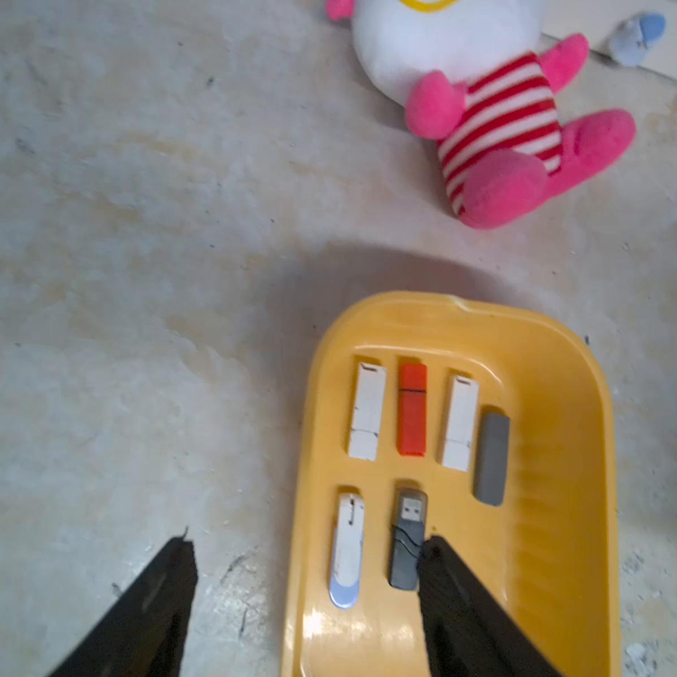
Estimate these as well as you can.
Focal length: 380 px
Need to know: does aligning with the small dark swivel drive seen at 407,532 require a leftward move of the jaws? No
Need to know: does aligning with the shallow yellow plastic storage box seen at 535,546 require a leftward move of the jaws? No
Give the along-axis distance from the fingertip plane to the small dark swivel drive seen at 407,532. Still 9.4 centimeters.
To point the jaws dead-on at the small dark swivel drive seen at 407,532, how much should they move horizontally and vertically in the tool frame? The in-plane displacement from the gripper axis to the small dark swivel drive seen at 407,532 amounts to 5.6 centimeters to the right and 11.4 centimeters down.
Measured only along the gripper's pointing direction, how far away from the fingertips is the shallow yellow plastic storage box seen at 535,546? Roughly 9.0 centimeters.
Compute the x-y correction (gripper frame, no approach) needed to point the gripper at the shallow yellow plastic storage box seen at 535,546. Move 13.4 centimeters to the right and 12.1 centimeters down.
